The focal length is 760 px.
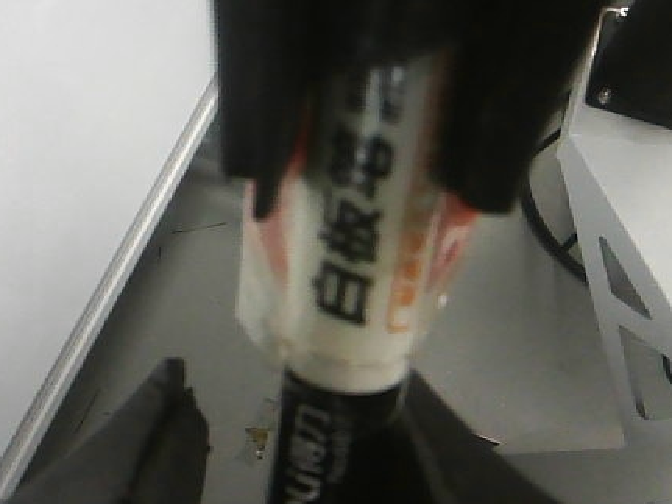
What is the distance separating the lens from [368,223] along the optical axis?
7.6 centimetres

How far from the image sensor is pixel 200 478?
0.10 metres

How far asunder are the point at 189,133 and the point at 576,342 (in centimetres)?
102.9

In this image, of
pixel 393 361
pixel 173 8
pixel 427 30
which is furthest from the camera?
pixel 173 8

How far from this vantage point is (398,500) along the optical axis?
9.2cm

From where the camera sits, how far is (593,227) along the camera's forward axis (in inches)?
20.13

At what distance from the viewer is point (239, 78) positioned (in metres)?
0.07

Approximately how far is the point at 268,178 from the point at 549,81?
0.03 metres

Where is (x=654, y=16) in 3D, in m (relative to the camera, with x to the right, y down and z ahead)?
(0.179, -0.133, 0.446)

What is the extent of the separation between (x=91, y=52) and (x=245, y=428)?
2.715 ft

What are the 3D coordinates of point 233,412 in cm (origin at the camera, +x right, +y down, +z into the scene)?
(-16.1, 25.0, 118.9)

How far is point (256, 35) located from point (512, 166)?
26mm

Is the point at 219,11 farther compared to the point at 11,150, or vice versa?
the point at 11,150

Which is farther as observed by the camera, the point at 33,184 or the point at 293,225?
the point at 33,184

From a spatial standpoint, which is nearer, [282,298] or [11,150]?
[282,298]

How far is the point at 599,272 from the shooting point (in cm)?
53.2

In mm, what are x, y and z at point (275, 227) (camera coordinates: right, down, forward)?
(-7, -3, 83)

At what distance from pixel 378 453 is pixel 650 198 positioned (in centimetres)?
43.5

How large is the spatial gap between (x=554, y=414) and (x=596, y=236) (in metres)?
0.88

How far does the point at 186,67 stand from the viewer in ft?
1.74

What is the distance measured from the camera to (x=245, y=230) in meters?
0.09

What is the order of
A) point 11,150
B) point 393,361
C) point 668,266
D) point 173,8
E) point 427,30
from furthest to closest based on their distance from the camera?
point 173,8, point 668,266, point 11,150, point 393,361, point 427,30

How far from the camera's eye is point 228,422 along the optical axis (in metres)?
1.18
